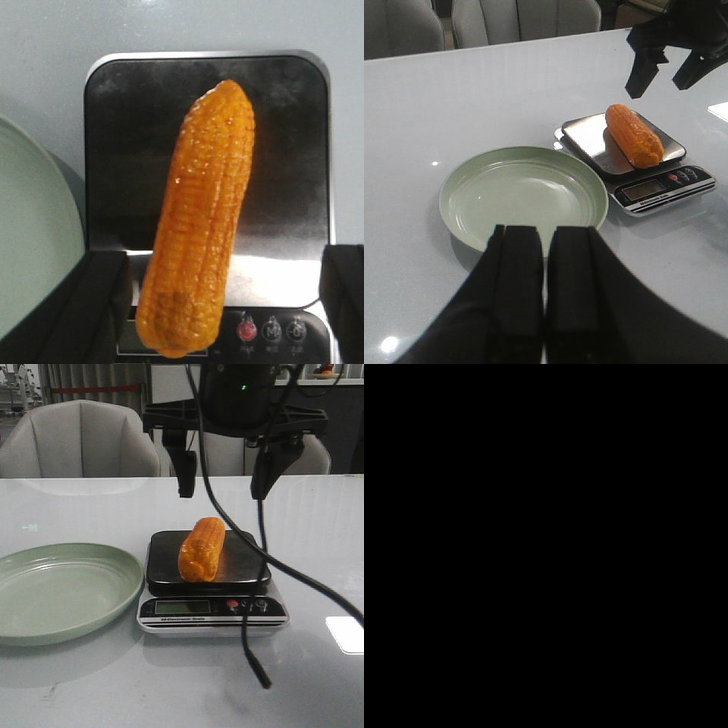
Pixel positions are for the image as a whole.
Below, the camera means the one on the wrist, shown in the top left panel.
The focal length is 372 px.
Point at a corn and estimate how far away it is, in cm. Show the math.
Pixel: (199, 228)
Opposite edges: (161, 211), (236, 226)
Size in pixels = sqrt((236 - 161)**2 + (226 - 211)**2) = 76 px
Actual size ~ 3.6 cm
Depth = focal length * actual size / size in pixels = 372 * 3.6 / 76 = 17.6 cm
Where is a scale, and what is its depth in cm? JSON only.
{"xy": [296, 152], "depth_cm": 20.6}
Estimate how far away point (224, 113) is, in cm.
17.6
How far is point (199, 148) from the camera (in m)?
0.173
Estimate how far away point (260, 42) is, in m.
0.242
